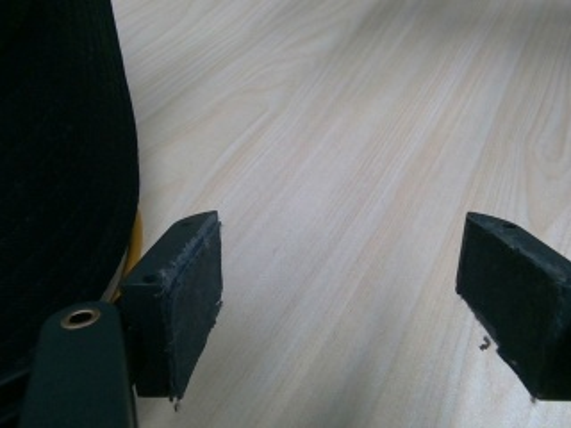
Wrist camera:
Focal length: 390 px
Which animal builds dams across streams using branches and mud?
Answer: The beaver builds dams from branches and mud.
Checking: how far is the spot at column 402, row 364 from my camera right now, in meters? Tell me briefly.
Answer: Roughly 0.143m.
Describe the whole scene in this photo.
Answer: Two dark gripper jaws with worn pads stand apart over a pale surface with a wood-grain pattern. A dark, curved item fills the left side, with a bit of yellow showing near its lower edge. The space between the jaws is empty.
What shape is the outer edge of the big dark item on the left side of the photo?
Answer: Its outer edge is a smooth, rounded curve.
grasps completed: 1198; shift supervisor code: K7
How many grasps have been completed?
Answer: 1198 grasps
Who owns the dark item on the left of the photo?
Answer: The photo doesn't show who owns it, so I can't tell.
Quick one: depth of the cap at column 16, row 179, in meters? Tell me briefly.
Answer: Roughly 0.113m.
